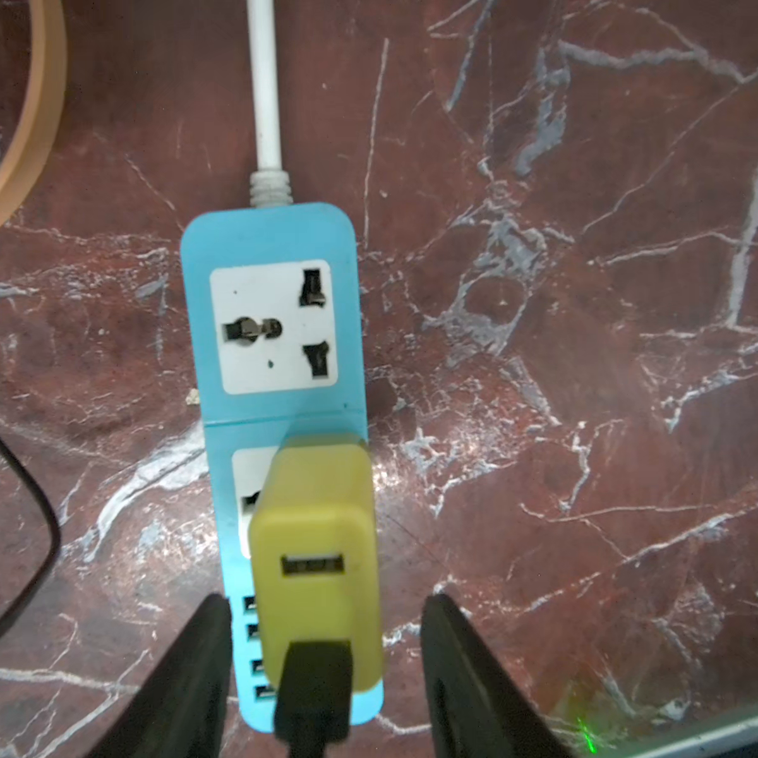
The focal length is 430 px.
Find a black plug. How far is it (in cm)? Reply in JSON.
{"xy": [314, 690], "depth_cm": 7.8}
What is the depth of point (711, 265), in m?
0.151
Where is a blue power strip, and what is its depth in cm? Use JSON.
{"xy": [274, 236], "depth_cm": 11.9}
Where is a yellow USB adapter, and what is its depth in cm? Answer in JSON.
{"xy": [316, 518], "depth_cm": 8.5}
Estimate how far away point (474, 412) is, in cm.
16.0
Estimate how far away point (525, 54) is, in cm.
14.0
